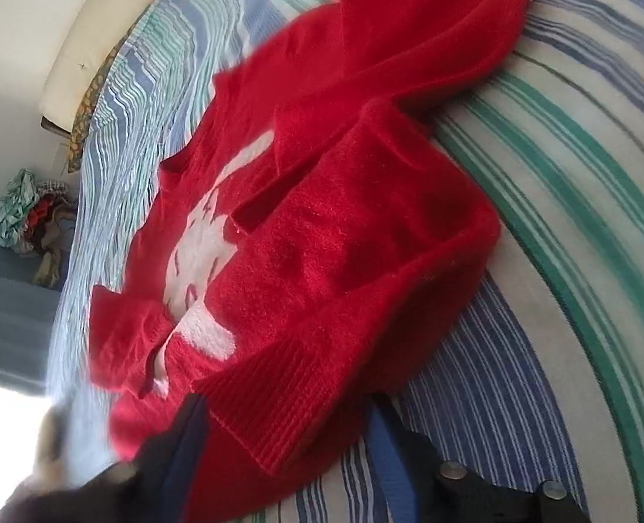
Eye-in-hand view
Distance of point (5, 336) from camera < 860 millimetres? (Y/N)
N.
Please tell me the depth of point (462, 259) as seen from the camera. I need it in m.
0.106 metres.
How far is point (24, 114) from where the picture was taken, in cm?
142.0 centimetres.
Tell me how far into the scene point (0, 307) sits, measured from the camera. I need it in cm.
135.9 centimetres.
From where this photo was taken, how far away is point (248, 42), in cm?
37.3 centimetres.
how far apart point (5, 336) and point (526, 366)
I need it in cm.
212.6 centimetres.
